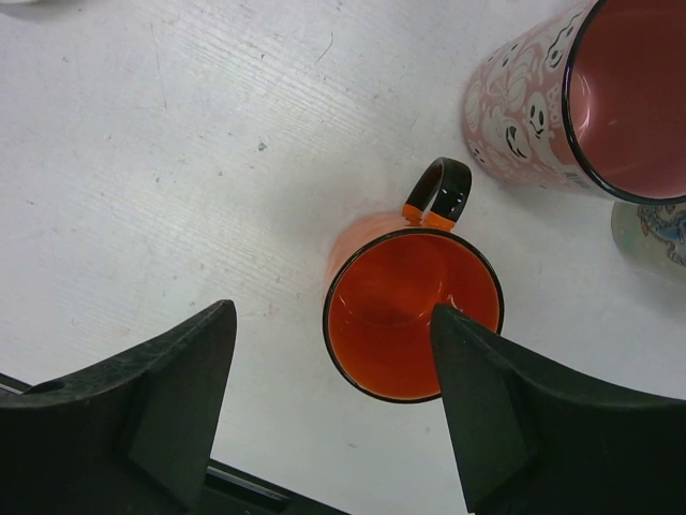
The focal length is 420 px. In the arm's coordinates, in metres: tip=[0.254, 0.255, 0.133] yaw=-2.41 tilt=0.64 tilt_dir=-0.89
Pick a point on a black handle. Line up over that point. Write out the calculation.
Black handle: at (441, 194)
Where the gripper would land: (330, 272)
Error right in the image ≈ 0.052 m
Error up in the image ≈ 0.035 m
Image right, in the arm's axes = (cos(yaw), sin(yaw)) = (cos(-2.41), sin(-2.41)) = (-0.744, -0.668)
Image up, in the arm's axes = (-sin(yaw), cos(yaw)) = (0.668, -0.744)
Move = error right × image right + error up × image up = 0.052 × (-0.744, -0.668) + 0.035 × (0.668, -0.744) = (-0.015, -0.061) m
Goal = tip + move = (0.254, 0.255) + (-0.015, -0.061) = (0.239, 0.194) m
Length of the move = √((-0.015)² + (-0.061)²) = 0.063 m
Already lined up (within 0.02 m)? 0.063 ≥ 0.02, so no
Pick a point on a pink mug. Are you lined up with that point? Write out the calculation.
Pink mug: at (600, 97)
Where the gripper would land: (330, 272)
Error right in the image ≈ 0.160 m
Error up in the image ≈ 0.088 m
Image right, in the arm's axes = (cos(yaw), sin(yaw)) = (cos(-2.41), sin(-2.41)) = (-0.744, -0.668)
Image up, in the arm's axes = (-sin(yaw), cos(yaw)) = (0.668, -0.744)
Move = error right × image right + error up × image up = 0.160 × (-0.744, -0.668) + 0.088 × (0.668, -0.744) = (-0.060, -0.172) m
Goal = tip + move = (0.254, 0.255) + (-0.060, -0.172) = (0.194, 0.083) m
Length of the move = √((-0.060)² + (-0.172)²) = 0.182 m
Lined up (within 0.02 m)? 0.182 ≥ 0.02, so no
